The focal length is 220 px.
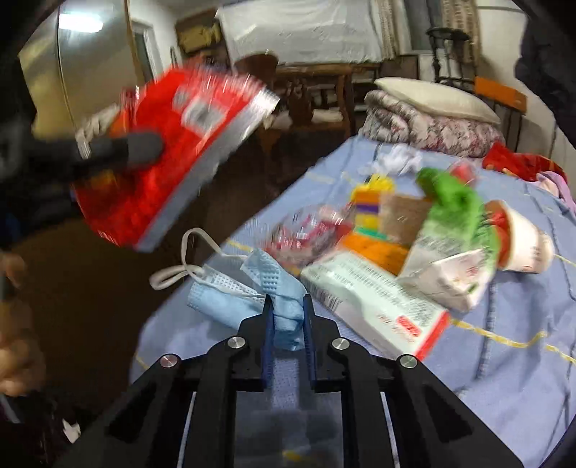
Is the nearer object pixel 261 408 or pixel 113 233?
pixel 113 233

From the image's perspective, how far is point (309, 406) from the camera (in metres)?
0.11

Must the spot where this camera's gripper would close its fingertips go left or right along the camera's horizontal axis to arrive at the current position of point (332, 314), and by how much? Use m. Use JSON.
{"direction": "right", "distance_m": 0.031}

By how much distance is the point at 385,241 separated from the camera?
178 mm

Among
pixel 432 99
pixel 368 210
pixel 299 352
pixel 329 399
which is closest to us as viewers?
pixel 329 399

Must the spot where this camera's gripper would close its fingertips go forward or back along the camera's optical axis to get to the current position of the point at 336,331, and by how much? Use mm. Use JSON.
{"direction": "back", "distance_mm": 44}

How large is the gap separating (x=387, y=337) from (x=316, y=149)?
180.7 centimetres

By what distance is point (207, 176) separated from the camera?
101mm

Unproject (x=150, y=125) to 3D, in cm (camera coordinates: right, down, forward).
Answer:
(-7.1, -6.1, 8.5)

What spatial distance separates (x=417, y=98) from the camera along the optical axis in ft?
2.24

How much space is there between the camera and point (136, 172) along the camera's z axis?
3.33 inches

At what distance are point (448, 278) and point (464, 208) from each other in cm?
4.7

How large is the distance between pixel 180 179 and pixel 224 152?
2.5 centimetres

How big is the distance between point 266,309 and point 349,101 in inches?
65.56

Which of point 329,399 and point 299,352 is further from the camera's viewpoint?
point 299,352

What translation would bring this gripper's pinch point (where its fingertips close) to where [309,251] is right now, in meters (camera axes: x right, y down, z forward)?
(0.017, -0.031, 0.071)

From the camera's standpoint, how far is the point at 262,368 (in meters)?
0.07

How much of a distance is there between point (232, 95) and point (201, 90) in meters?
0.02

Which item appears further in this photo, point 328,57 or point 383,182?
point 328,57

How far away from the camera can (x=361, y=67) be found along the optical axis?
212.4cm

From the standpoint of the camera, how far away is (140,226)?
0.10 meters

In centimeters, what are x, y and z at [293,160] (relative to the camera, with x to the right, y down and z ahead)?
(2.9, -56.3, 140.1)

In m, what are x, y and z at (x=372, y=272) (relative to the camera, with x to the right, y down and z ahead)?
(0.061, 0.020, 0.155)

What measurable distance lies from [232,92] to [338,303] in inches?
5.62

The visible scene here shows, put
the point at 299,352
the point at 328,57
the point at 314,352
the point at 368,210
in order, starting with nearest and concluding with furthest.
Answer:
the point at 314,352 < the point at 299,352 < the point at 368,210 < the point at 328,57

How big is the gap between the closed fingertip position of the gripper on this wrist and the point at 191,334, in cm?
9.6

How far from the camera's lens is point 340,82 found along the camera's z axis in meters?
0.73
